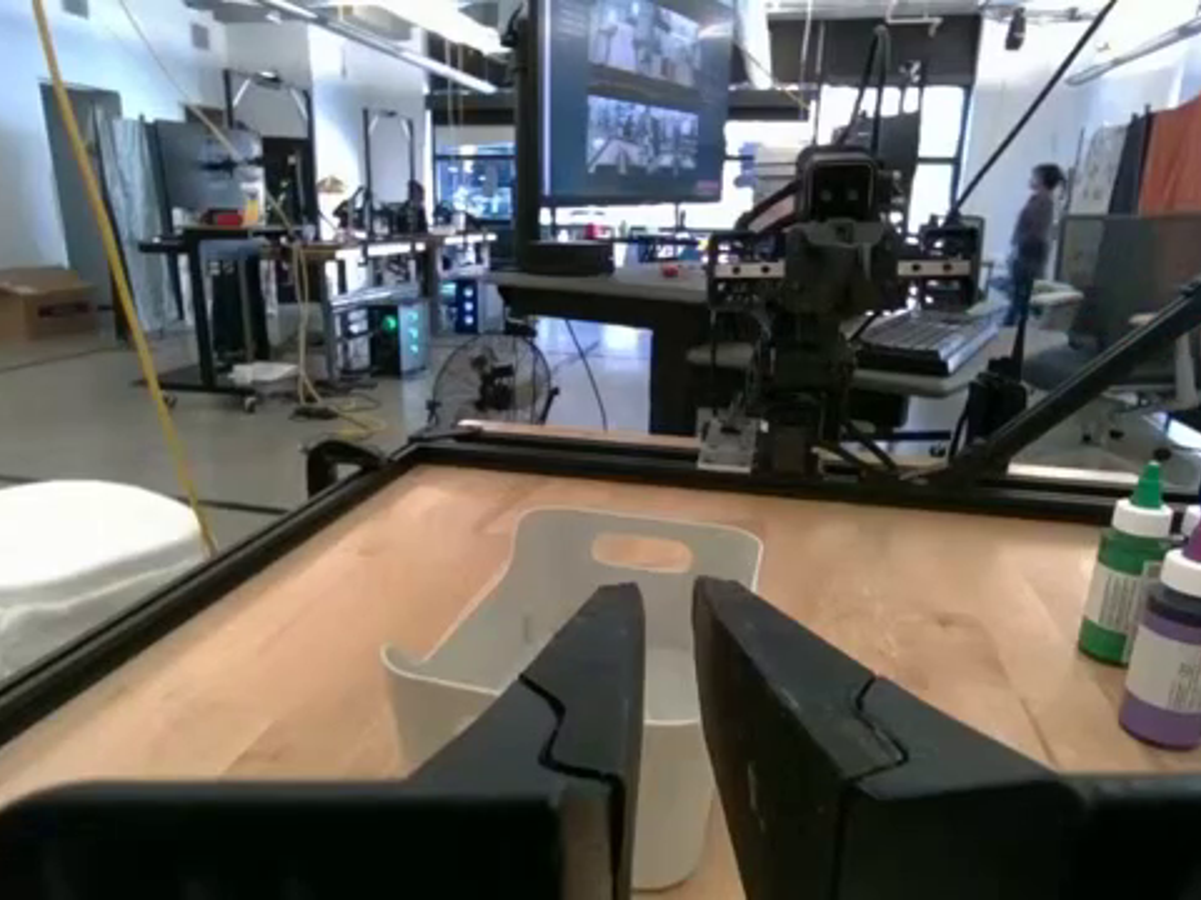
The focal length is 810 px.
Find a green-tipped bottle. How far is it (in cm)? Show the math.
Position in the image: (1137, 546)
Edge pixels: (1093, 655), (1160, 477)
Apparent size = √((1160 − 1093)² + (655 − 477)²) = 190 px
Physical size ≈ 11.4 cm
Depth = focal length × physical size / apparent size = 810 × 11.4 / 190 = 48.6 cm
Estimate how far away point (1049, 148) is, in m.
4.42
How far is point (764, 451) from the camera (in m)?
0.79
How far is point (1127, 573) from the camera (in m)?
0.46
